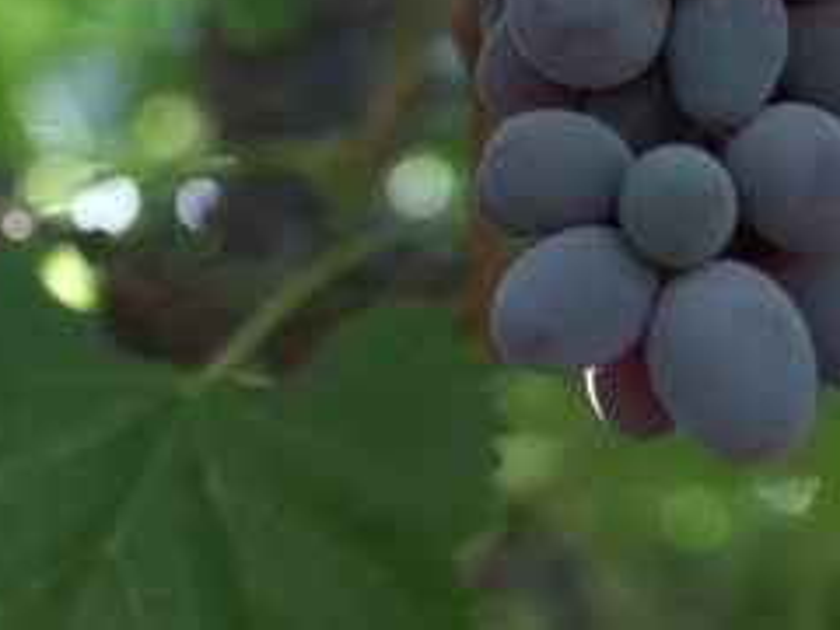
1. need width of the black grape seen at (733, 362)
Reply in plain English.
Best guess: 22 mm.
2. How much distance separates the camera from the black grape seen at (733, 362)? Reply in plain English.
Looks like 439 mm.
